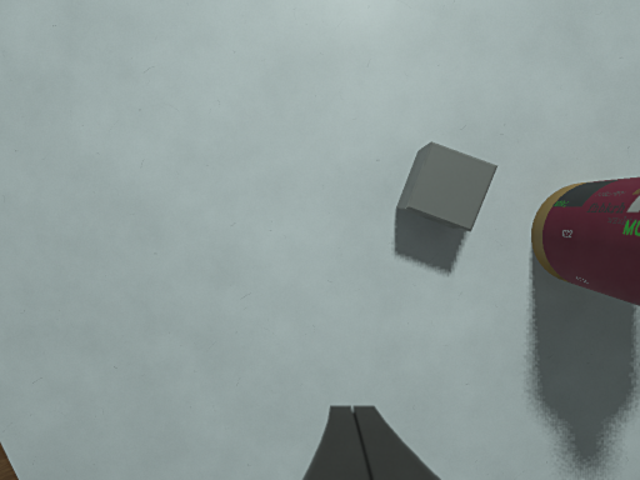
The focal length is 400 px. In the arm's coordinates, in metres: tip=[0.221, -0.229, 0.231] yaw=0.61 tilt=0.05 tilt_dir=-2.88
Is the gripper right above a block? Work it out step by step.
Block: at (446, 186)
Where the gripper would land: (342, 288)
Gap right in the picture: about 0.058 m
Gap up in the picture: about 0.069 m
Picture right, in the arm's axes = (cos(yaw), sin(yaw)) = (cos(0.61), sin(0.61)) = (0.820, 0.573)
Picture up, in the arm's axes = (-sin(yaw), cos(yaw)) = (-0.573, 0.820)
Move = gap right * picture right + gap up * picture up = 0.058 * (0.820, 0.573) + 0.069 * (-0.573, 0.820) = (0.008, 0.090) m
Goal = tip + move = (0.221, -0.229) + (0.008, 0.090) = (0.229, -0.139) m
Distance to move = sqrt(0.008^2 + 0.090^2) = 0.090 m
Lined up (within 0.02 m)? 0.090 >= 0.02, so no
